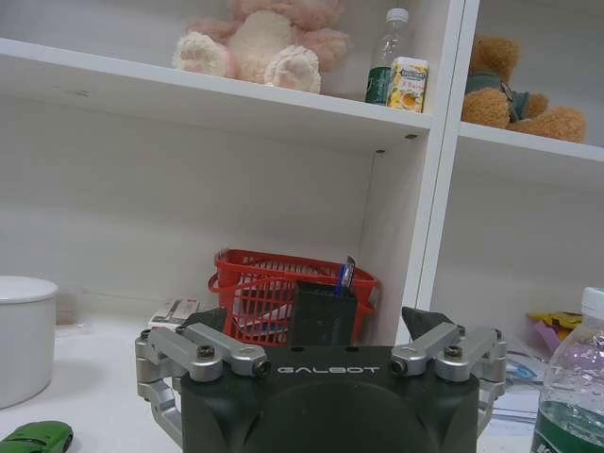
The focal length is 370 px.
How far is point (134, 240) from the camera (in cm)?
66.8
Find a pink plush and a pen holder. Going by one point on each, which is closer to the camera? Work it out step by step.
Pink plush: at (236, 47), depth ≈ 54.1 cm
Pen holder: at (324, 315), depth ≈ 43.5 cm
Comparison: 43.5 < 54.1
Closer: pen holder
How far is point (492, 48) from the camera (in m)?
0.595
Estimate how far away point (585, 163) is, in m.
0.514
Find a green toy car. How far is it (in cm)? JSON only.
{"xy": [42, 436], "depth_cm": 25.8}
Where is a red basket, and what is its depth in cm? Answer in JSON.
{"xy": [252, 282], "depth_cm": 50.7}
